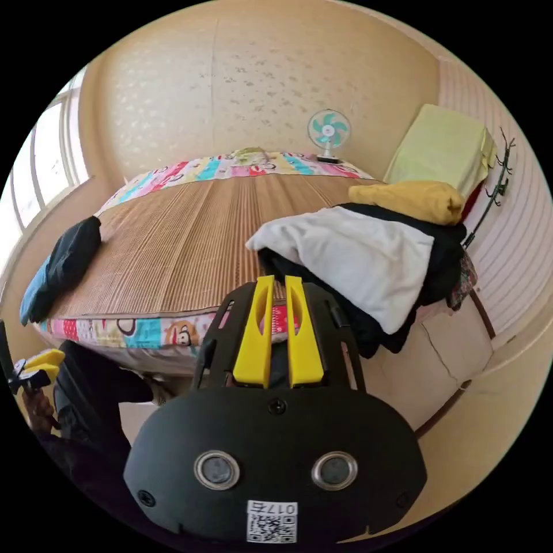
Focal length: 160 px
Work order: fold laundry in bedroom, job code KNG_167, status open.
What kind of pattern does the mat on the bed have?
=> Thin parallel brown strips
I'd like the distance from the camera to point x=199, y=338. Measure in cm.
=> about 29.9cm
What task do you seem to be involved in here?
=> You seem to be handling or sorting clothes on a bed.
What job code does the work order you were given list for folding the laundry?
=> KNG_167
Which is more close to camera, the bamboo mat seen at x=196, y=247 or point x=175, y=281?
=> point x=175, y=281
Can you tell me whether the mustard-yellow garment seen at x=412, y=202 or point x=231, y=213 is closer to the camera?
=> the mustard-yellow garment seen at x=412, y=202
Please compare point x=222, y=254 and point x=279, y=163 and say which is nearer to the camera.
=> point x=222, y=254
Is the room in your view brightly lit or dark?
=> Bright
